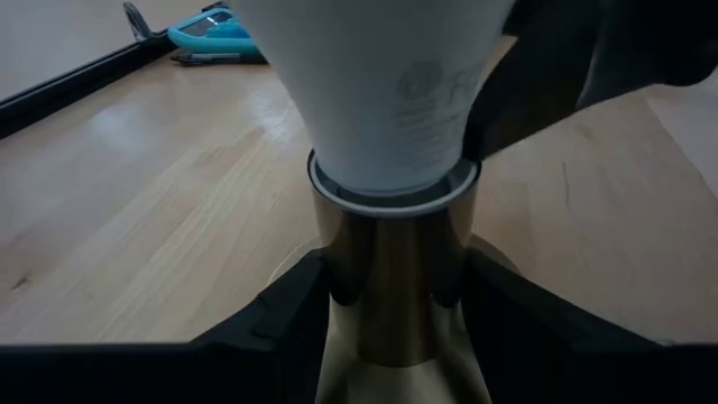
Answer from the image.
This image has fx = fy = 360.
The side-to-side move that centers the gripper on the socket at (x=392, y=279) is 0.3 centimetres left.
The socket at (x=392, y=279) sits 8.6 centimetres from the camera.
